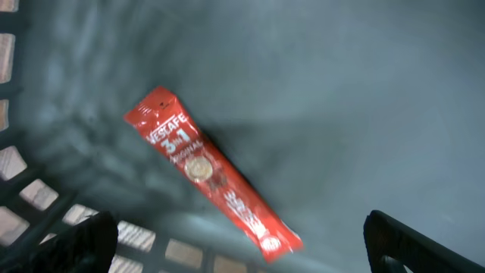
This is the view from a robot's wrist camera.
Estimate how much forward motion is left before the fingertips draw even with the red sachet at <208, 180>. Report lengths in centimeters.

6.1

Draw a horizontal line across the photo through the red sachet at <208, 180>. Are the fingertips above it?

no

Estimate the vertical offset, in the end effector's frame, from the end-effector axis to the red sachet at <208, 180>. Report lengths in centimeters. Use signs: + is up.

-2.4

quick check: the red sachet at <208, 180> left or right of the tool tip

left

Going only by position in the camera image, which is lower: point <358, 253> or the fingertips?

point <358, 253>

